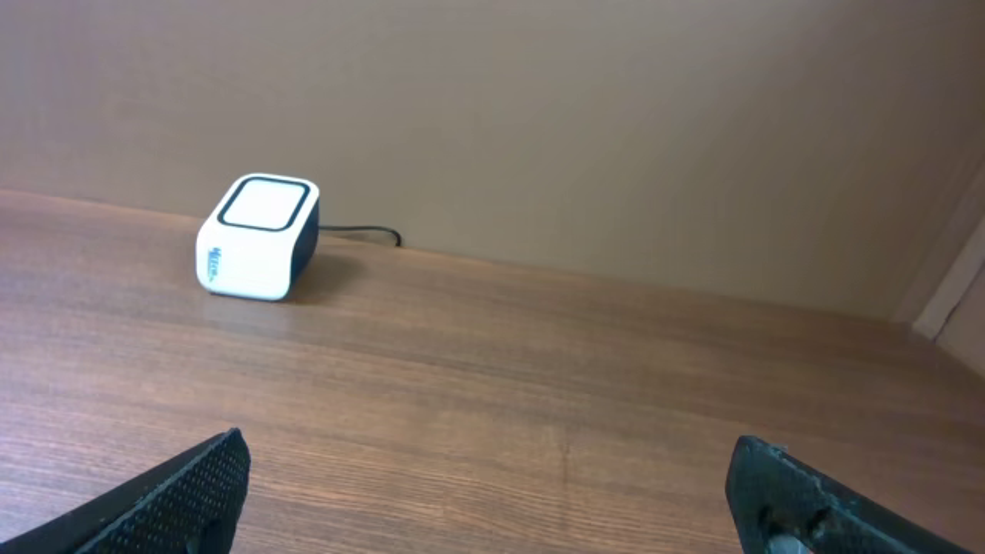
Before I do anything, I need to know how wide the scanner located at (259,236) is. About 10.7 centimeters
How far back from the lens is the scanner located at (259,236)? About 46.2 centimeters
